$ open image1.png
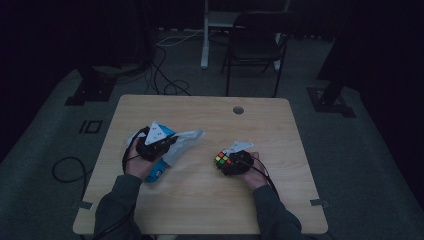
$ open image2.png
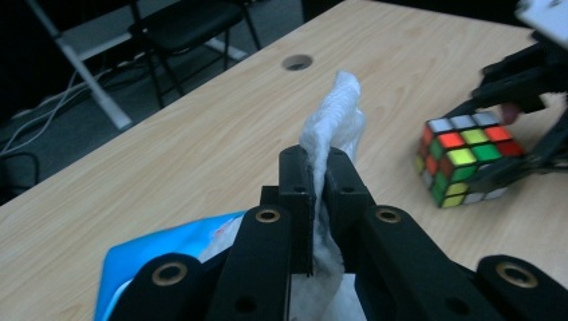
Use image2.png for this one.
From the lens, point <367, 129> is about 33.6 cm away.
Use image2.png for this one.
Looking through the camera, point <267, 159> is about 32.8 cm away.
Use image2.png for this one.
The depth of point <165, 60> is 103.5 cm.
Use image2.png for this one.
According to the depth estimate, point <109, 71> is 177.9 cm from the camera.
